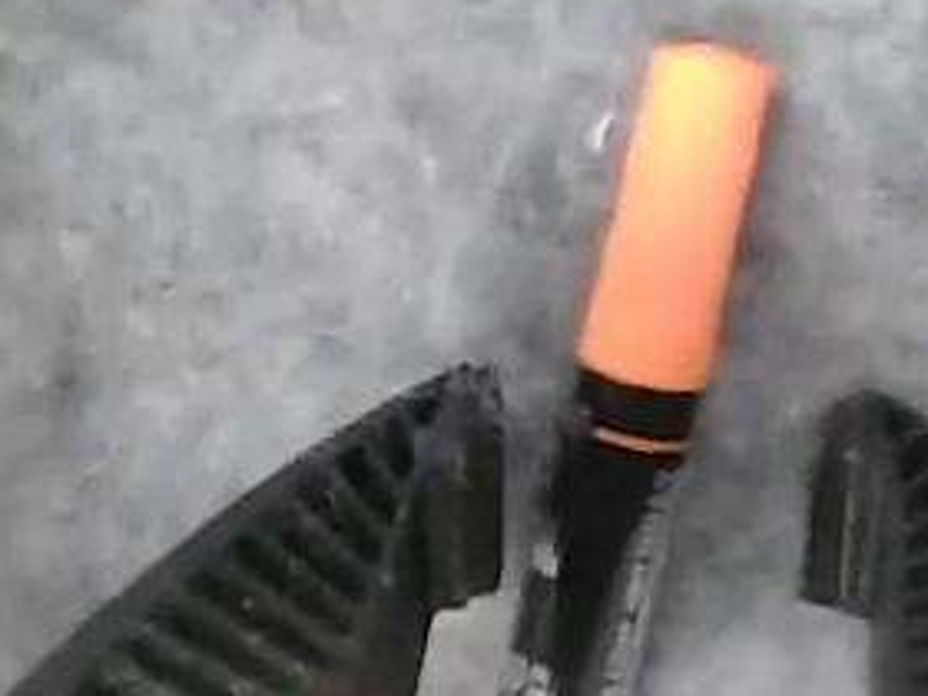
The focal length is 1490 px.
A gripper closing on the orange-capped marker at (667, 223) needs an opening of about 1.0 cm.
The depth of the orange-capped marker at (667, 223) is 11.4 cm.
